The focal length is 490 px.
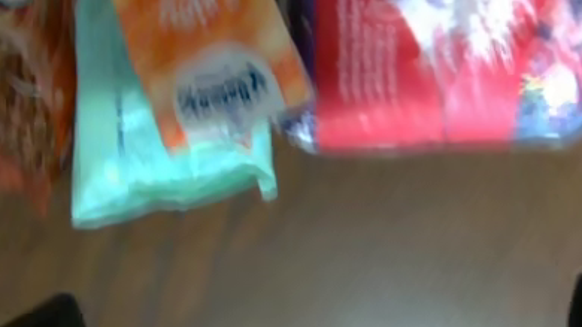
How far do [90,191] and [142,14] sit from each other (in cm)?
6.7

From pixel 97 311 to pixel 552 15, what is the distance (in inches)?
8.65

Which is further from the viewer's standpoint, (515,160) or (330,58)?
(515,160)

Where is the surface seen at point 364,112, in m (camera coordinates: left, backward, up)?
(-0.026, -0.170, 0.018)

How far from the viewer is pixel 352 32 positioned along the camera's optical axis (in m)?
0.165

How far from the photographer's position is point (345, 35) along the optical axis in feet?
0.543

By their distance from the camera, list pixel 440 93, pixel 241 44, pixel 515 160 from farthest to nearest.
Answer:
1. pixel 515 160
2. pixel 440 93
3. pixel 241 44

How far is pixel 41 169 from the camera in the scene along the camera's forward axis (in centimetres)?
20.0

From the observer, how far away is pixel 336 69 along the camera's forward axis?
0.547 ft

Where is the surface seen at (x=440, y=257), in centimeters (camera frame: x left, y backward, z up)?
(-7.2, -23.0, -4.5)

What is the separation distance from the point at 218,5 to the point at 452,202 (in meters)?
0.144

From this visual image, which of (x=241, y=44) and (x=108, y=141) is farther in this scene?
(x=108, y=141)

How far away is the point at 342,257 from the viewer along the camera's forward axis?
0.226 meters

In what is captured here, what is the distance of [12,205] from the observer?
21.1 cm

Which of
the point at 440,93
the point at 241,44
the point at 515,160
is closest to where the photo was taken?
the point at 241,44

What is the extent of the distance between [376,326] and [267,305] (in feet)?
0.174

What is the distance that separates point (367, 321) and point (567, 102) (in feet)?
0.428

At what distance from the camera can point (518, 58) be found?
16.9cm

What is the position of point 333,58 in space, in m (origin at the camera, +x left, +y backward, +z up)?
(-0.015, -0.166, 0.036)

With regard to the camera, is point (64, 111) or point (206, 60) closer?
point (206, 60)

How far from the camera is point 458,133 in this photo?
17.7cm

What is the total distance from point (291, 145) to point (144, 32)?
3.38 inches

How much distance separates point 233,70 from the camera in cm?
15.0
